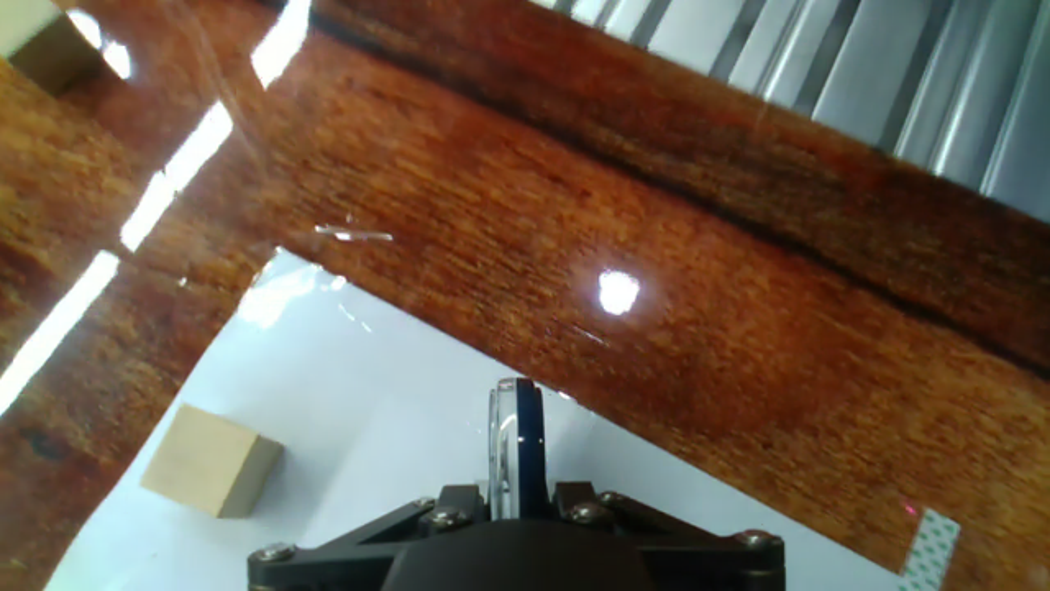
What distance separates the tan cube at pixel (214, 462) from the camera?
251 millimetres

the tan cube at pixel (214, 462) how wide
38 millimetres

